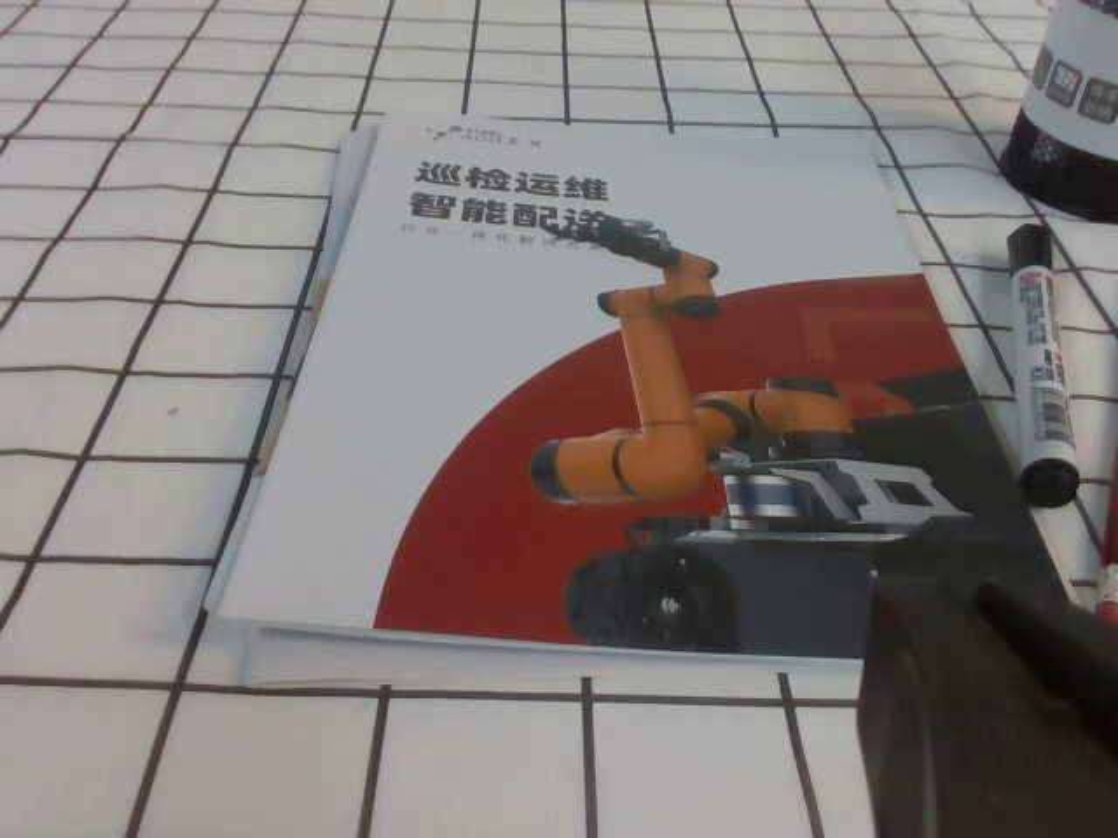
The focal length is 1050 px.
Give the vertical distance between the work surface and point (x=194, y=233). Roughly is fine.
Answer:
0 millimeters
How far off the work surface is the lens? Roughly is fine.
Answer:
209 millimeters
